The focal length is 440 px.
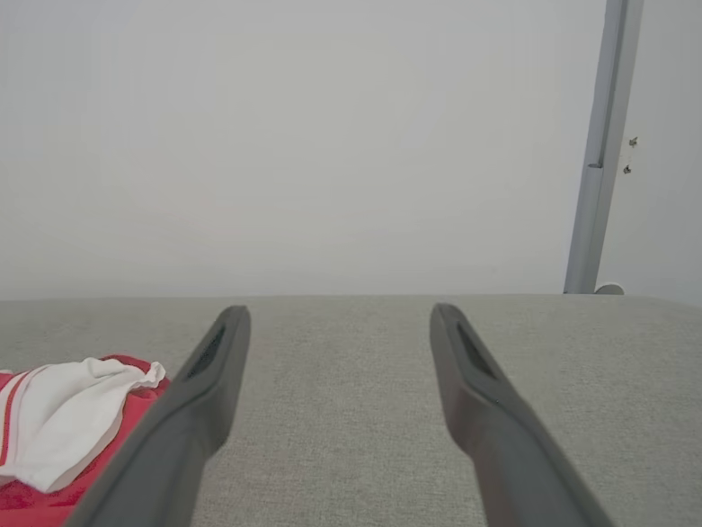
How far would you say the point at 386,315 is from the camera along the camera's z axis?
0.46m

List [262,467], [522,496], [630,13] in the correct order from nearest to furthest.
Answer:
[522,496]
[262,467]
[630,13]

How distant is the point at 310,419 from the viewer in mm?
332

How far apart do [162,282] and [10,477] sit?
0.49 metres

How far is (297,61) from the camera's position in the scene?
1.827 feet

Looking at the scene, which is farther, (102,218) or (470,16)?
(102,218)

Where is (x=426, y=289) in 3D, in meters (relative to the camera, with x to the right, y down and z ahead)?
(0.112, 0.039, 0.677)

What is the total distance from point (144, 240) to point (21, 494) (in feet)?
1.62

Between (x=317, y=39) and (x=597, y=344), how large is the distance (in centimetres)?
46.2

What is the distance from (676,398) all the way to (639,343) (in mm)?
71

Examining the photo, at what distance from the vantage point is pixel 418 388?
1.170ft

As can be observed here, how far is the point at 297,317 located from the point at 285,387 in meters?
0.11

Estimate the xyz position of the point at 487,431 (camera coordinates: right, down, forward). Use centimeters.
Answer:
(2.3, 2.9, 7.8)

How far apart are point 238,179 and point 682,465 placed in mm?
557

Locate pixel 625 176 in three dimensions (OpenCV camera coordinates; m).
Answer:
(0.379, -0.120, 0.622)

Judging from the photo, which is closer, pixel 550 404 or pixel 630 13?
pixel 550 404

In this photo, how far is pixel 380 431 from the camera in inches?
12.58

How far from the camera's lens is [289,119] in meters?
0.59

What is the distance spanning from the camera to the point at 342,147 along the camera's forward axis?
1.961 ft

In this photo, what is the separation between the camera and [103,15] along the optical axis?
0.55 meters

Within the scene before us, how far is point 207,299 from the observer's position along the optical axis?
1.707 feet

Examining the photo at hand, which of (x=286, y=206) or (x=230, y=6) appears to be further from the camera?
(x=286, y=206)

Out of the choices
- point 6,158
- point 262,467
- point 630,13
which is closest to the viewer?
point 262,467
